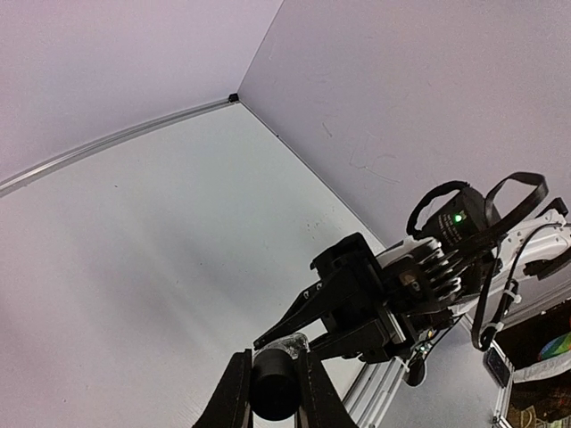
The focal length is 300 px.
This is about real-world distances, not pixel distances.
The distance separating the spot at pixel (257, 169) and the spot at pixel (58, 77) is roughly 49.5 cm.
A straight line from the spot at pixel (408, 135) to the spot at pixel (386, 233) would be 28.3 cm long.
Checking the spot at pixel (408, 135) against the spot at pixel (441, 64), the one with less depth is the spot at pixel (441, 64).
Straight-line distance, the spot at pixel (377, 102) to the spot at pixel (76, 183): 68.4 cm.
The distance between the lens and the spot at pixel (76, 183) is 50.3 cm.
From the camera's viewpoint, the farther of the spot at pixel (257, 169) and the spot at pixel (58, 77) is the spot at pixel (257, 169).
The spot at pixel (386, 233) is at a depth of 80.6 cm.
